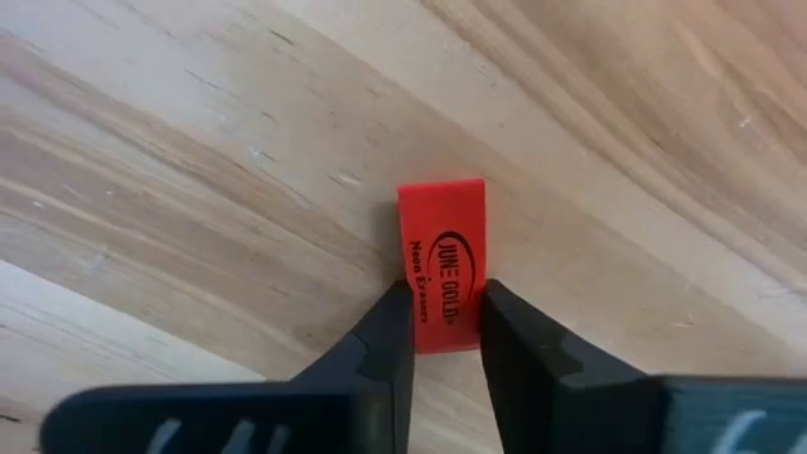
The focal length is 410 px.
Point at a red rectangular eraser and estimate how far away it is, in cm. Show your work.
Position in the image: (441, 207)
Edge pixels: (406, 270), (484, 263)
Apparent size = sqrt((484 - 406)**2 + (270 - 263)**2) = 78 px
Physical size ~ 1.7 cm
Depth = focal length * physical size / apparent size = 410 * 1.7 / 78 = 8.9 cm
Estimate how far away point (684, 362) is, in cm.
11.6
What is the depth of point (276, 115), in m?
0.081
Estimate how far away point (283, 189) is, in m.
0.086
